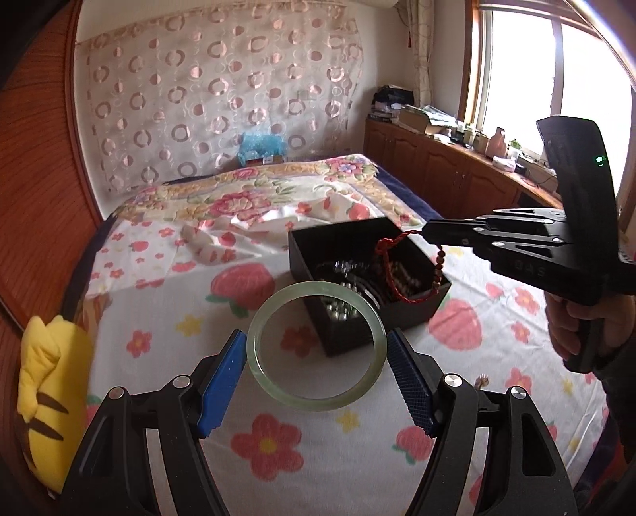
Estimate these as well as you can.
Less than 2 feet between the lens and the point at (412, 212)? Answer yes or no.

no

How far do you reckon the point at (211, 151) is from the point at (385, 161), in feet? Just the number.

4.7

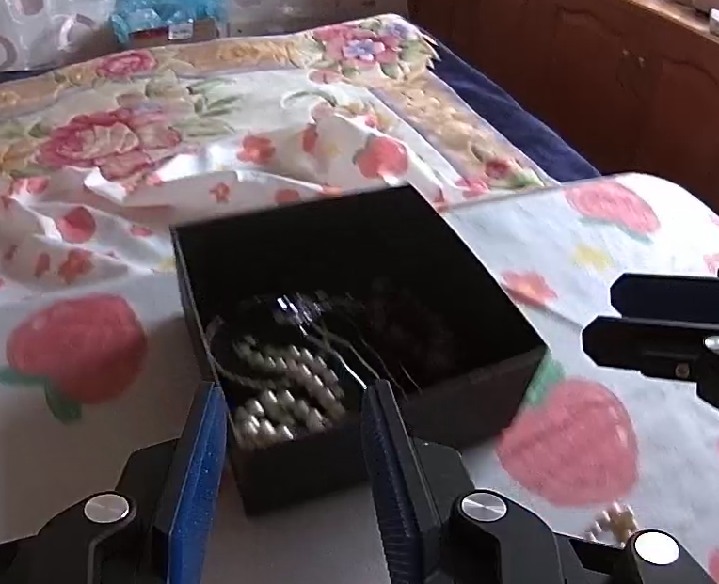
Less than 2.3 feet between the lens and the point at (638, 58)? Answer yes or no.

no

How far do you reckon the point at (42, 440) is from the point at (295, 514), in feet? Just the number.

0.4

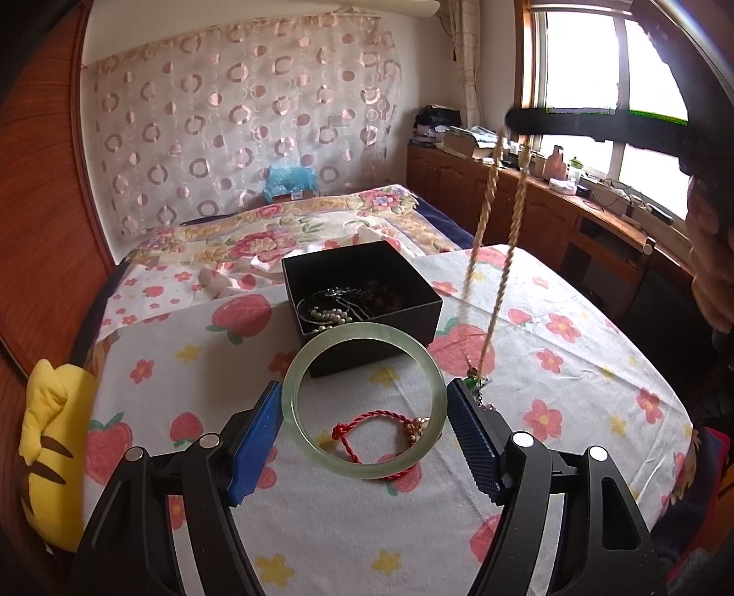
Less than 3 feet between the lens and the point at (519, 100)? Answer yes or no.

no

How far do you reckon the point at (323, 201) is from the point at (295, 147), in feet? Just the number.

2.6

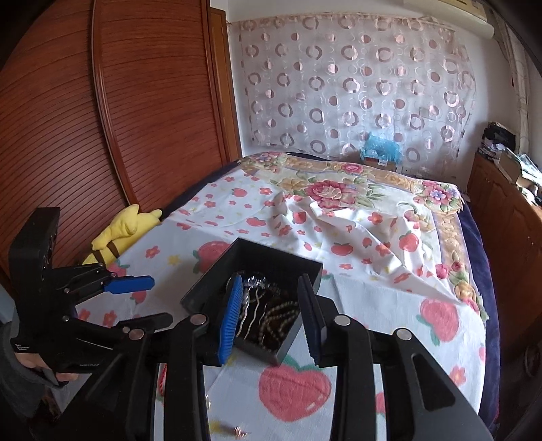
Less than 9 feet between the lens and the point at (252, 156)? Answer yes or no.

yes

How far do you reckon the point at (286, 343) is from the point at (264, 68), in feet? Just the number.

7.1

